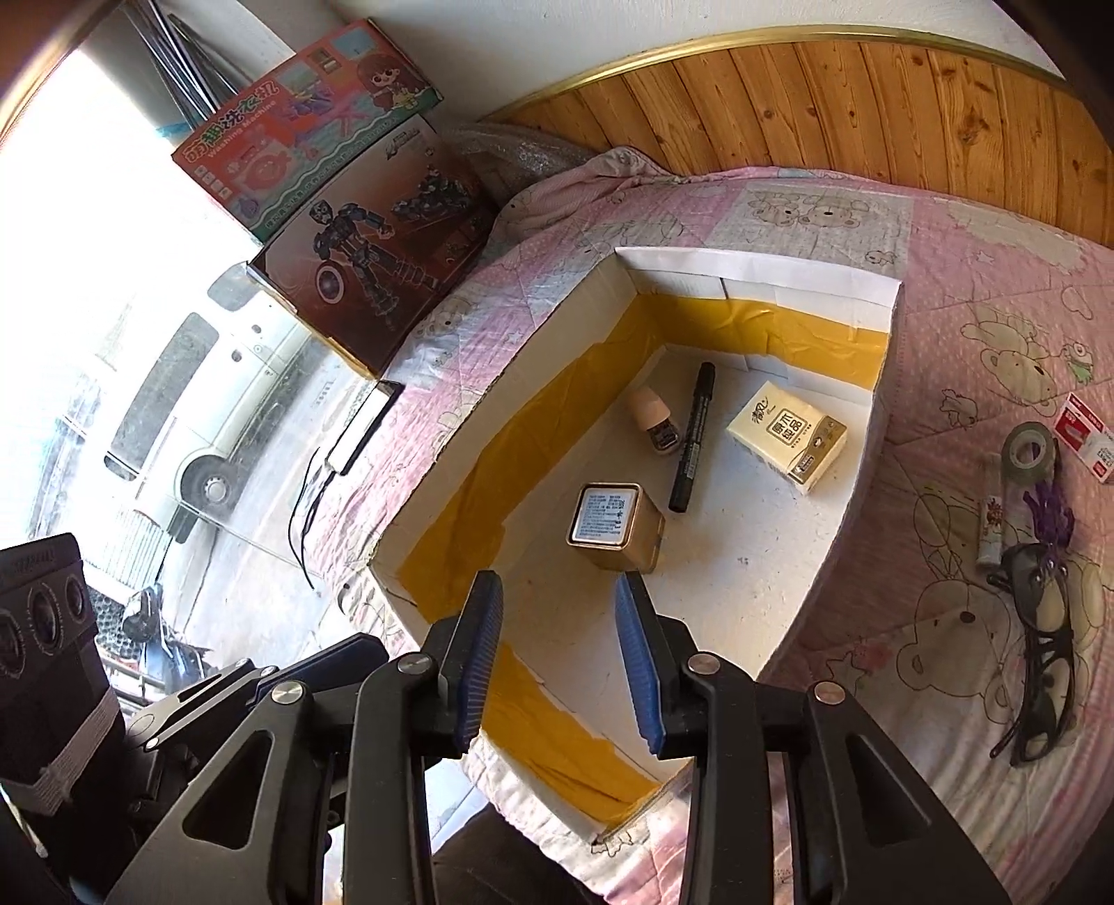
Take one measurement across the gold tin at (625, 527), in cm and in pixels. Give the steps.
Actual span ≈ 6.2 cm
Opposite edges: (574, 516), (661, 535)
Span in pixels = √((661 − 574)² + (535 − 516)²) = 89 px
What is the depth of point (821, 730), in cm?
5.5
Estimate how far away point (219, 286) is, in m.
2.93
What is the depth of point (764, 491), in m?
0.27
